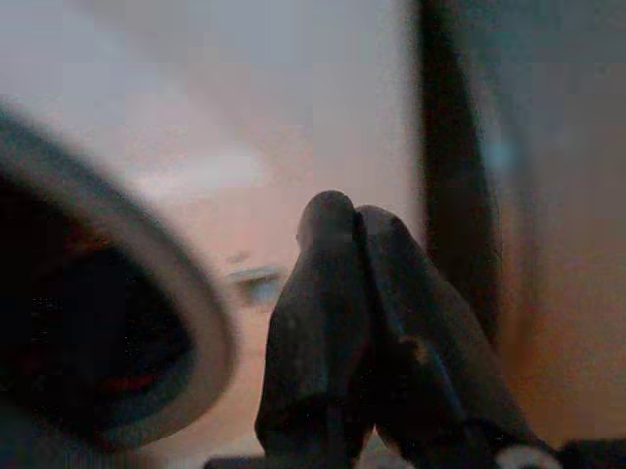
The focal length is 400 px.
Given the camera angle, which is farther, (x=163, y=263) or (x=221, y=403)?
(x=221, y=403)

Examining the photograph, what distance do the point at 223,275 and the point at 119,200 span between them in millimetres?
54

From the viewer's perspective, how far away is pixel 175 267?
0.18 metres

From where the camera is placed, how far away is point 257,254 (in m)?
0.17

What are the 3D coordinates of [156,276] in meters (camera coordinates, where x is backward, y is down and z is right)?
(-0.185, 0.021, -0.074)

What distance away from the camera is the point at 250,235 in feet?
0.54

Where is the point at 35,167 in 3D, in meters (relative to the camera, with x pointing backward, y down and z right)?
(-0.151, -0.025, -0.106)

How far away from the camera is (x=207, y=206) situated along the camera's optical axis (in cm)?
15.8

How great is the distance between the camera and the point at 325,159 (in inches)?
5.44

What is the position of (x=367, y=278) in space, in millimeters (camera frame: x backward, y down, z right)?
(-66, 8, 9)

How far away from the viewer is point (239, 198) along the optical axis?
154 mm

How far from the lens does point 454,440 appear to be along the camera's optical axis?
62 millimetres

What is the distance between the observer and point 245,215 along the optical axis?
159mm

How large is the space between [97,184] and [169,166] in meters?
0.03

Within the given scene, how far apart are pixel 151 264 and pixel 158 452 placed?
0.20 m

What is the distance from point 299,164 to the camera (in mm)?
139

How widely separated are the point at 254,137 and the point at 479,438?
107 millimetres

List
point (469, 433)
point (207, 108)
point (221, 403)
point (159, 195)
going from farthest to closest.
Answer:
point (221, 403), point (159, 195), point (207, 108), point (469, 433)

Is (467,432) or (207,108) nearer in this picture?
(467,432)

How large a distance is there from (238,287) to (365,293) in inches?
5.22

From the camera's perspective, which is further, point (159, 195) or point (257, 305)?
point (257, 305)

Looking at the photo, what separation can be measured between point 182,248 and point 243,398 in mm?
119

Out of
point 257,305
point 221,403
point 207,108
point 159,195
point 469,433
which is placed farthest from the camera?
point 221,403
